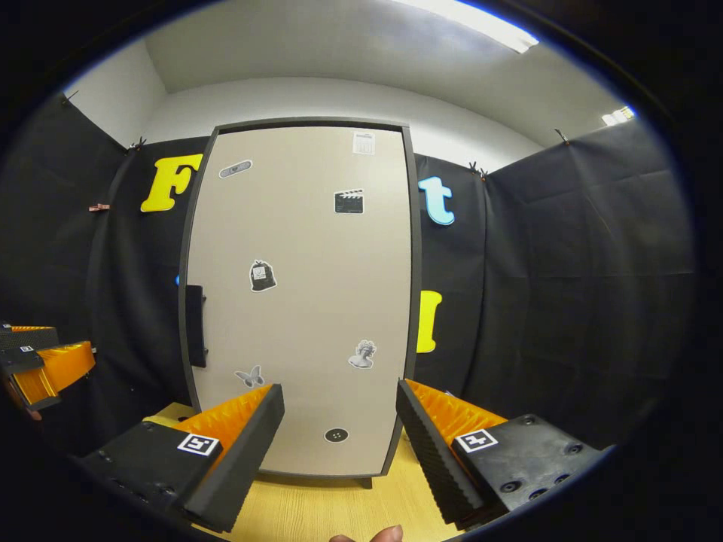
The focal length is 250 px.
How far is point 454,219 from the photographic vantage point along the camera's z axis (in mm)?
904

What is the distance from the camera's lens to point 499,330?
2.549 ft

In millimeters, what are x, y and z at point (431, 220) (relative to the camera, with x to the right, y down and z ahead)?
(272, -218, 889)

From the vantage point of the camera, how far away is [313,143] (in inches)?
12.74

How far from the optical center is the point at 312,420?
29.9 cm

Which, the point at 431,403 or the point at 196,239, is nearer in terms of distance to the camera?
the point at 431,403

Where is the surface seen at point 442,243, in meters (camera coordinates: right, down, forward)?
(0.314, -0.120, 0.889)

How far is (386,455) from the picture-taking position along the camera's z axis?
0.307m

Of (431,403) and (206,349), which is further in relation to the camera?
(206,349)

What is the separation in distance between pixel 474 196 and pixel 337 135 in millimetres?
815

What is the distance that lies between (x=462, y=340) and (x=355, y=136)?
2.899 feet

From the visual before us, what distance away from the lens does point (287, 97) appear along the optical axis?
31.66 inches

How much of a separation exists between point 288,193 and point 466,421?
34.4 cm

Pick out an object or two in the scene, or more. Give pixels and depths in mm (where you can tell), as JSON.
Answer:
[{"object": "handle", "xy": [196, 326], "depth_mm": 274}, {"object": "cabinet door", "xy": [303, 301], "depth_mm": 309}, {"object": "counter", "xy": [303, 512]}]

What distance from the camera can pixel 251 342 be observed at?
0.296 m

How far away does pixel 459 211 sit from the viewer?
911mm

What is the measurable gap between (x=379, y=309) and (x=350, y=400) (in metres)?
0.162
